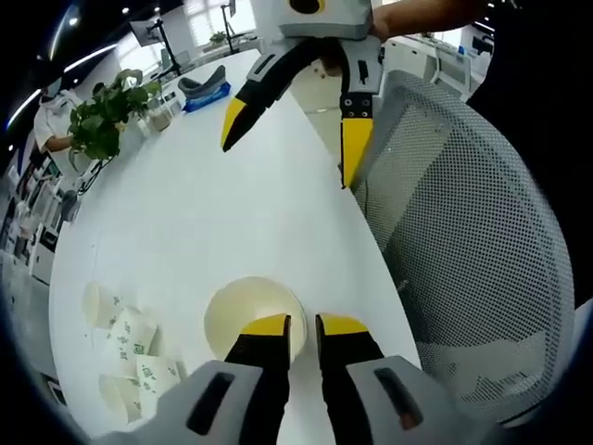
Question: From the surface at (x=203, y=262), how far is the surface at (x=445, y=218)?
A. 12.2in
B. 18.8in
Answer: A

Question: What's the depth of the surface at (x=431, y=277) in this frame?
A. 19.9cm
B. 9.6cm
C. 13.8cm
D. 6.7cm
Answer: A

